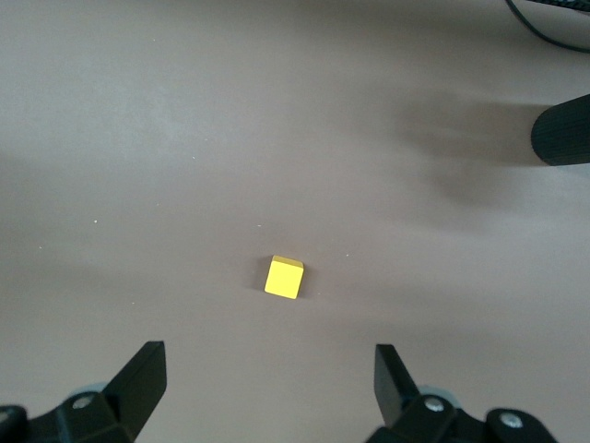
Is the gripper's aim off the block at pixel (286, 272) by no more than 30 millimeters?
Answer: No.
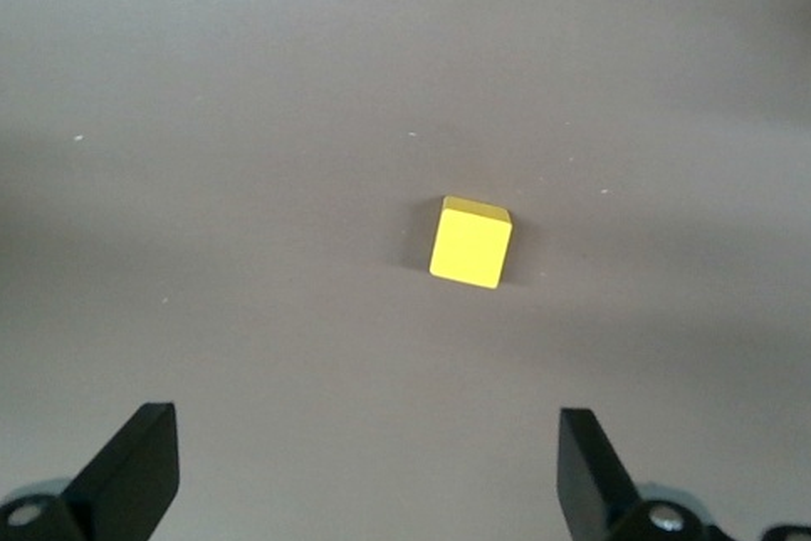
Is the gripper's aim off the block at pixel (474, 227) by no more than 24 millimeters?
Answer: No.
